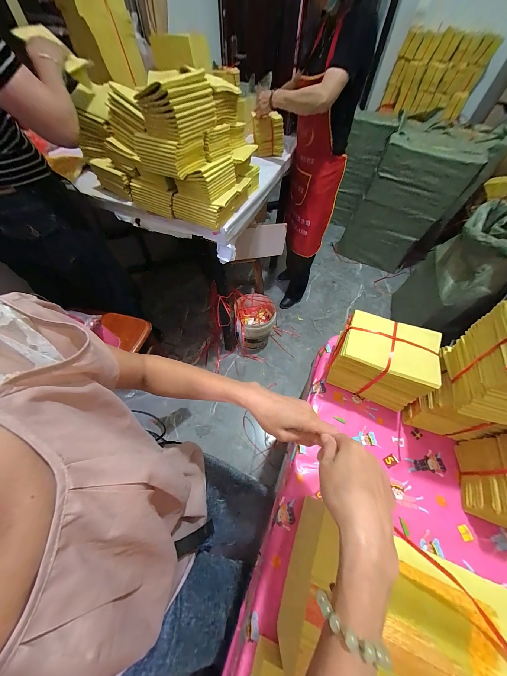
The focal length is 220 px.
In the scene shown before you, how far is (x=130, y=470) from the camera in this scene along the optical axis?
22.1cm

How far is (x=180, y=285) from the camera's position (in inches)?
61.70

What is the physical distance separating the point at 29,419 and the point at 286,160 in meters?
1.255

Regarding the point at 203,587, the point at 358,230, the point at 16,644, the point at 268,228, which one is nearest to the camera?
the point at 16,644

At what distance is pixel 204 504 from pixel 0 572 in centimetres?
39.6

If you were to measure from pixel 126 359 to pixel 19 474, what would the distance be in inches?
8.40

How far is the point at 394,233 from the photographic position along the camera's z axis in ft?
5.113

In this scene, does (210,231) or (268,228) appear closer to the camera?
(210,231)

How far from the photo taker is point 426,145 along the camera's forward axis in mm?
1286

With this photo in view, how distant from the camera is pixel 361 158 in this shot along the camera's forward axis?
152.9cm

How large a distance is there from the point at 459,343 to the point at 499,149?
1.698 m

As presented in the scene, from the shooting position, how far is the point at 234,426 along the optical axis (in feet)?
3.825

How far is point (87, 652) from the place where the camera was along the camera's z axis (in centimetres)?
15.5

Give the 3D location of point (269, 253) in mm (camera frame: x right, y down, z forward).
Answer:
(83, -432, 1139)

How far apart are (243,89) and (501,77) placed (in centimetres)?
159.7

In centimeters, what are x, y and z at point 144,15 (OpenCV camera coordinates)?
(-77.4, -228.8, 158.2)

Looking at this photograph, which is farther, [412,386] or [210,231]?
[210,231]

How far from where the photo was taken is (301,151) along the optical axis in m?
1.032

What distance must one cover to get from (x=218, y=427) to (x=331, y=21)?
1.619m

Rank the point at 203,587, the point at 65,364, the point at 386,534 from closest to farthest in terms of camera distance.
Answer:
the point at 386,534, the point at 65,364, the point at 203,587

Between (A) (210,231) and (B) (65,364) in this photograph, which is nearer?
(B) (65,364)

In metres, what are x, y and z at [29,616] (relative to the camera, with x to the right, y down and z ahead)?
(-0.137, 0.171, 0.137)

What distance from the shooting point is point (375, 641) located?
0.480ft
